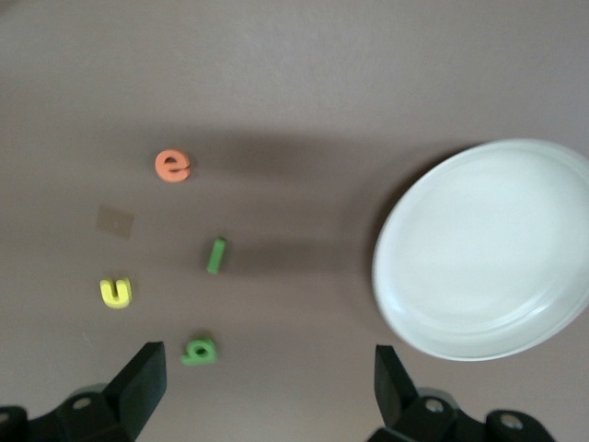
Operator: Can you tell me which is farther away, the surface at (132, 35) or the beige plate near (489, 250)?
Robot: Farther: the beige plate near (489, 250)
Operator: farther from camera: the surface at (45, 205) than the surface at (490, 403)? Return a boolean.
Robot: false
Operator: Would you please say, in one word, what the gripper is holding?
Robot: Nothing
Operator: The surface at (236, 378) vs the surface at (81, 152): is the first one nearer the camera? Return a boolean.
Robot: false
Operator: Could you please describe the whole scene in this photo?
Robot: The photo looks down on a plain greyish-beige surface with a round white plate on the right. To the left are a few small, colourful letter-shaped pieces in orange, yellow and green. The two black fingers of a gripper reach in from the bottom edge.
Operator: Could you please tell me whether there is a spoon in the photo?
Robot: No, there is no spoon in view.
Operator: Estimate the distance that separates the beige plate near (489, 250) and the surface at (490, 403). (Unit: inches)
Robot: roughly 7.1 inches
